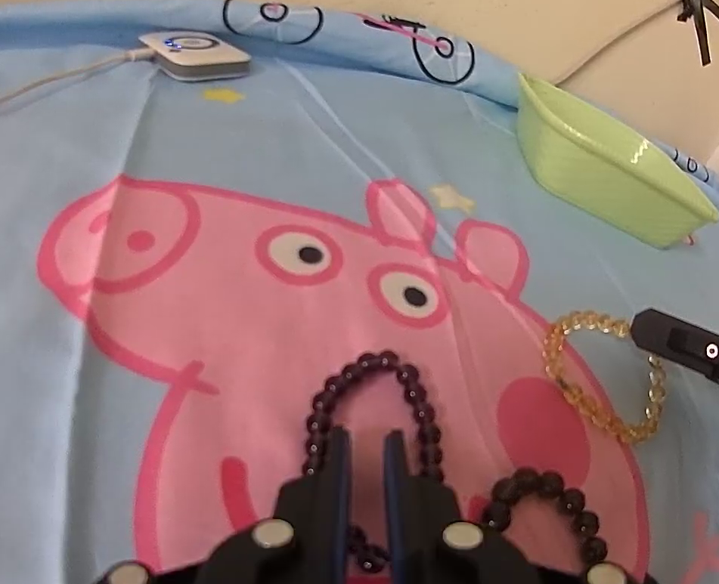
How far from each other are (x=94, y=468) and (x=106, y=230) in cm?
9.5

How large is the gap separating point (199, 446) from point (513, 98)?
0.437 meters

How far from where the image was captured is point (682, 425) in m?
0.181

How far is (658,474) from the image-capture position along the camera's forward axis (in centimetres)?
15.5

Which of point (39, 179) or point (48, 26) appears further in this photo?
point (48, 26)

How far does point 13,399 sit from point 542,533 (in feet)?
0.540

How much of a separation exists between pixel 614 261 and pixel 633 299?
0.114 ft

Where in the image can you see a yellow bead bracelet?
[602, 381]

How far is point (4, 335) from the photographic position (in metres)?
0.116

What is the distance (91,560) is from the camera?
0.275ft

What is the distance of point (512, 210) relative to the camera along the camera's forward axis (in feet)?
0.879

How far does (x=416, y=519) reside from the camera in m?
0.080

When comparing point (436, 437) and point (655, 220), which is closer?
point (436, 437)

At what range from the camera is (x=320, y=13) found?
337mm

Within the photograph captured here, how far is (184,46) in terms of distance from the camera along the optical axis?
0.963ft

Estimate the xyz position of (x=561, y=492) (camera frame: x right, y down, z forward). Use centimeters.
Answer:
(6.6, 6.4, 13.2)

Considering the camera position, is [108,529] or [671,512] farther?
[671,512]

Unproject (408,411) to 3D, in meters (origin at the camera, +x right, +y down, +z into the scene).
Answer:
(0.016, 0.038, 0.145)

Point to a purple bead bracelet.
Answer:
(357,373)

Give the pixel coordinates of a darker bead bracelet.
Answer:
[555, 493]
